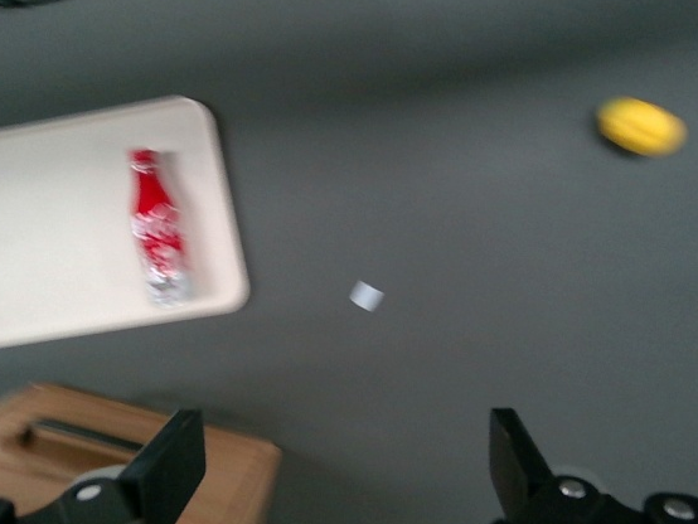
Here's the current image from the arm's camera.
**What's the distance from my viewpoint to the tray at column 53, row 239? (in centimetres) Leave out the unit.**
64.3

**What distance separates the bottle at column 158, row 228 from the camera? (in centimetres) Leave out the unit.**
58.2

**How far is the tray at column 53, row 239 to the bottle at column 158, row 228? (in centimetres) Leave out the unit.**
16.9

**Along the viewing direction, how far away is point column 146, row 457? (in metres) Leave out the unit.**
0.115

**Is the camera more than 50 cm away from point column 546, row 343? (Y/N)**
Y.

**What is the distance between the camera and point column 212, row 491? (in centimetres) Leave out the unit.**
52.3

